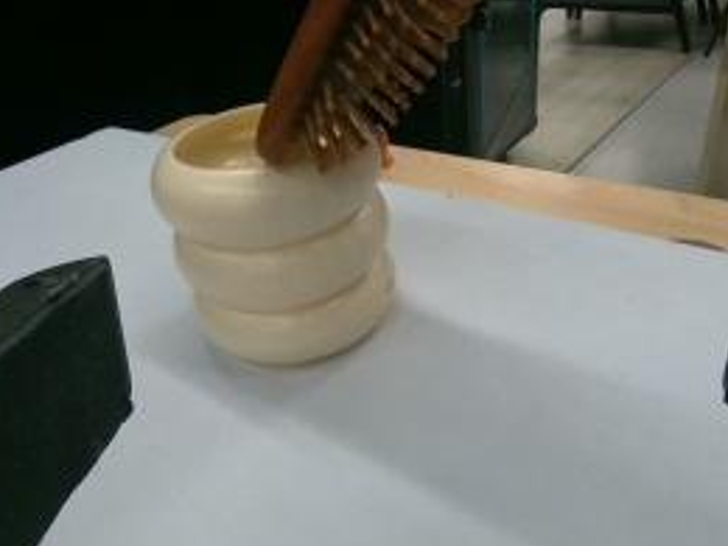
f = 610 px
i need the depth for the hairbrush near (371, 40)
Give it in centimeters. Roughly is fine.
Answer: 20cm
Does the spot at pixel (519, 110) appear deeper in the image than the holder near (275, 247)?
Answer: yes
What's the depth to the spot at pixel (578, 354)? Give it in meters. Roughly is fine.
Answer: 0.27m
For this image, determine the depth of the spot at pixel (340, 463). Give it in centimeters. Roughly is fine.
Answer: 24cm
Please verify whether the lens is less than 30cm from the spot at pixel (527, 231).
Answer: no
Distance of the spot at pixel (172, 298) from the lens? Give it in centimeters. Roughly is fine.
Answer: 35cm
